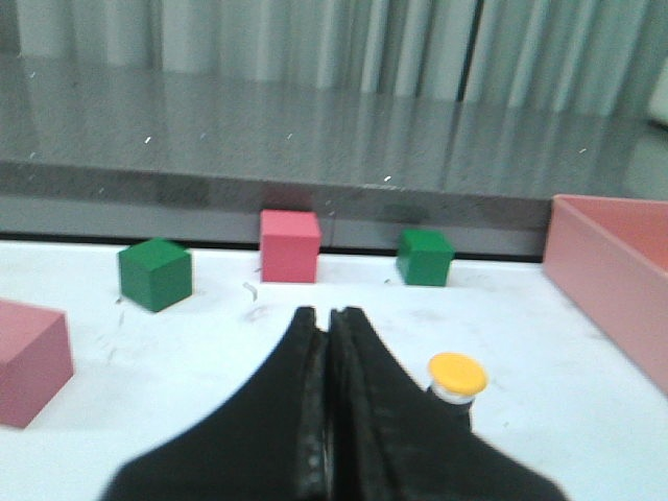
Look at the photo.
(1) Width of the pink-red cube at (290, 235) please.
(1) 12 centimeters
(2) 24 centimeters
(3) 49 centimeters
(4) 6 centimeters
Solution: 4
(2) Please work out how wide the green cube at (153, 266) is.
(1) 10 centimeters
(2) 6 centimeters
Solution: 2
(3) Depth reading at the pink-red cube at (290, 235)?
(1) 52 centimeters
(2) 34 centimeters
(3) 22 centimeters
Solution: 1
